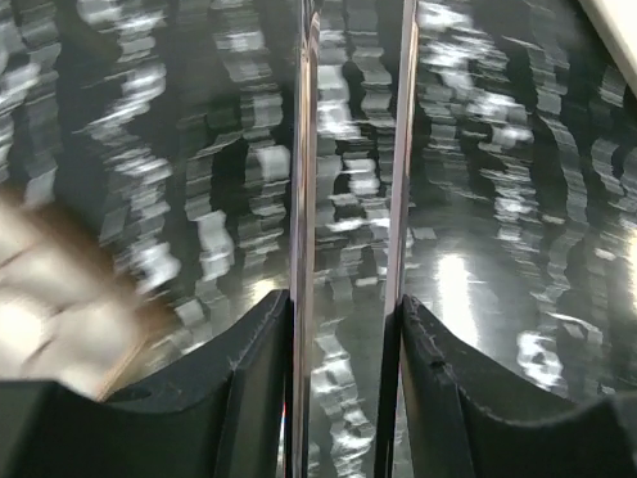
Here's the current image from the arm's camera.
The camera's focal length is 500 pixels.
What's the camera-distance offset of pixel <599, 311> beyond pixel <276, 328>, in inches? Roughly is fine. 10 inches
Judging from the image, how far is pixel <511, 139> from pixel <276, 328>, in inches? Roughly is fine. 13 inches
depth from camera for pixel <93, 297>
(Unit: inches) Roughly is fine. 15 inches
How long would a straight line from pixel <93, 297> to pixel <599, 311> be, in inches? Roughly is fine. 15 inches
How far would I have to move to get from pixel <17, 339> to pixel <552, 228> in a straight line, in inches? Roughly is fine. 17 inches
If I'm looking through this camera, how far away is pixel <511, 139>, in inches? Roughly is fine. 15 inches
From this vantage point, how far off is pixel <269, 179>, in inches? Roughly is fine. 16 inches
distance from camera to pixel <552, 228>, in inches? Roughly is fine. 15 inches
